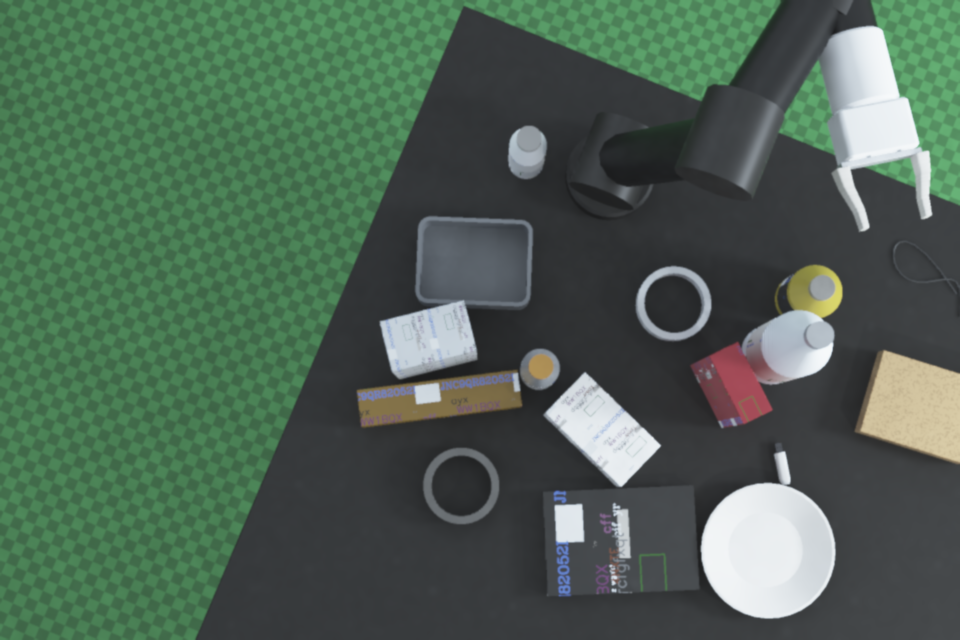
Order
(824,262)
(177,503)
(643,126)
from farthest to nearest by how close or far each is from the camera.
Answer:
(177,503), (824,262), (643,126)

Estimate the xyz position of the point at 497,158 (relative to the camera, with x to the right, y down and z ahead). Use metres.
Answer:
(0.023, -0.208, 2.038)

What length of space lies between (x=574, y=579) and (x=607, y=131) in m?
0.555

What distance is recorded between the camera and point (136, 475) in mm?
2769

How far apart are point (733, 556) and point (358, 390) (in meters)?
0.514

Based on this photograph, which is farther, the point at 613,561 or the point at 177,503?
the point at 177,503

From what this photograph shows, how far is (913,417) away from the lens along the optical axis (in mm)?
1975

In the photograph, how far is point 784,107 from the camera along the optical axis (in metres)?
1.634

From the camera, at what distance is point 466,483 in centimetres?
200.0

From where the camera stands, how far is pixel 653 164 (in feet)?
5.727

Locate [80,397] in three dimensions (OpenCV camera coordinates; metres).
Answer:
(-0.702, 0.136, 2.782)

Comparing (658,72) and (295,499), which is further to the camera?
(658,72)

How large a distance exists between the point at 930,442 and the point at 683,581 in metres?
0.353

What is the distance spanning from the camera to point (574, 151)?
2004mm

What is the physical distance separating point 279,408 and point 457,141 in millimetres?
893

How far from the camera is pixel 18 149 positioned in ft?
9.262

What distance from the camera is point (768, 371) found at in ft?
6.204
